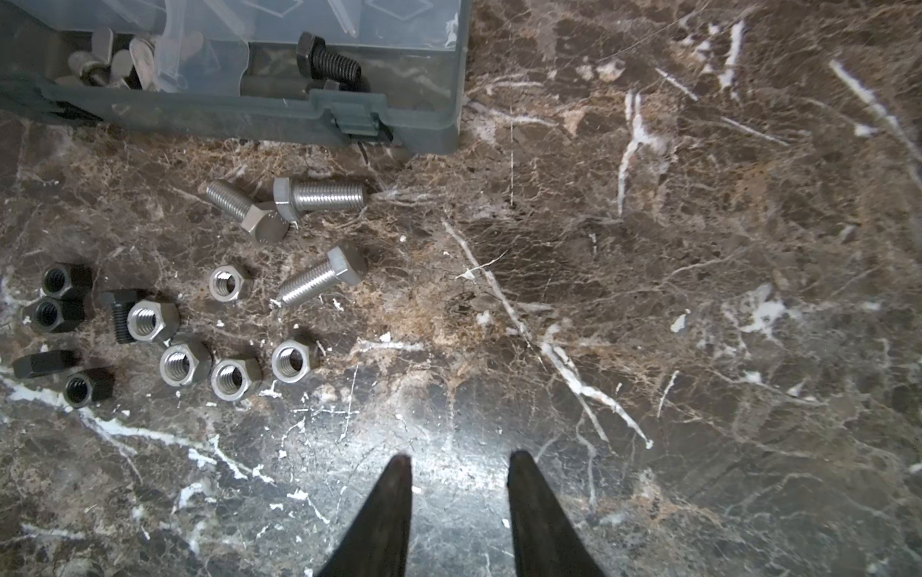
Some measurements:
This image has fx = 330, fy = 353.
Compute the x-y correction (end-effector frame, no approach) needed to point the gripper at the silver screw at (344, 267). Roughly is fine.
7 centimetres to the left, then 2 centimetres up
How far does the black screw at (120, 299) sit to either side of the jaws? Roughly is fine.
21 centimetres to the left
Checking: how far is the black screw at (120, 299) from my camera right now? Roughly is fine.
20 centimetres
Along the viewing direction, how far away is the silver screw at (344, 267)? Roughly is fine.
18 centimetres
